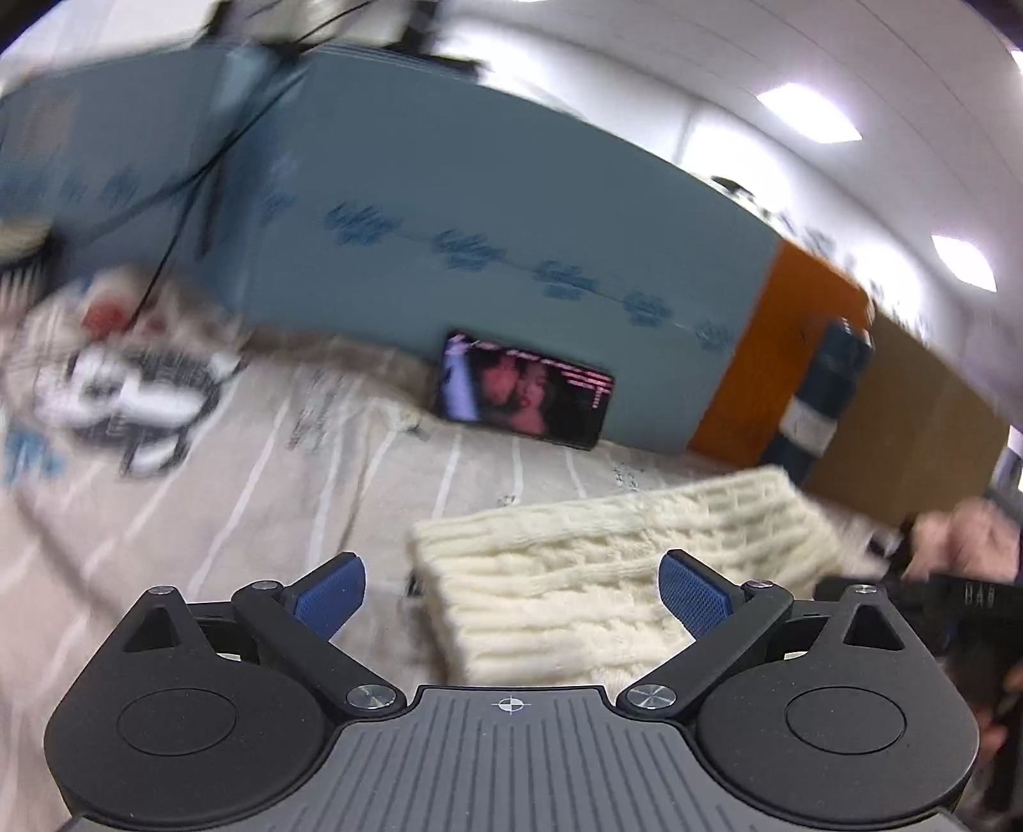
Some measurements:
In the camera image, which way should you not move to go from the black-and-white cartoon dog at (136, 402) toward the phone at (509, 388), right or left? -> Left.
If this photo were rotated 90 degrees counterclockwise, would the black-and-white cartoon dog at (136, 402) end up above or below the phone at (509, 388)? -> Below.
